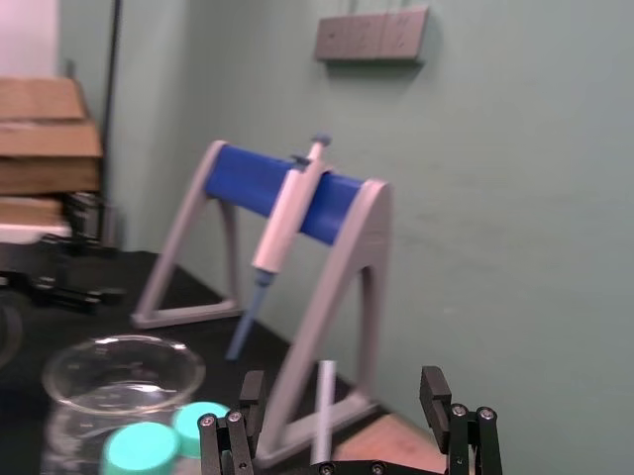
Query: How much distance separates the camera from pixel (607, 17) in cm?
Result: 54.1 cm.
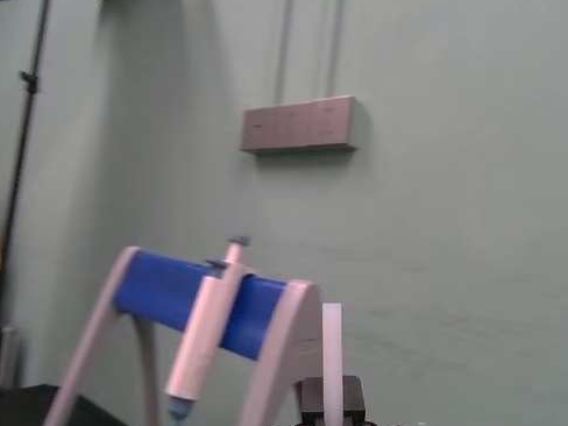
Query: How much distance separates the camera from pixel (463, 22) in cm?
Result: 70.9 cm.
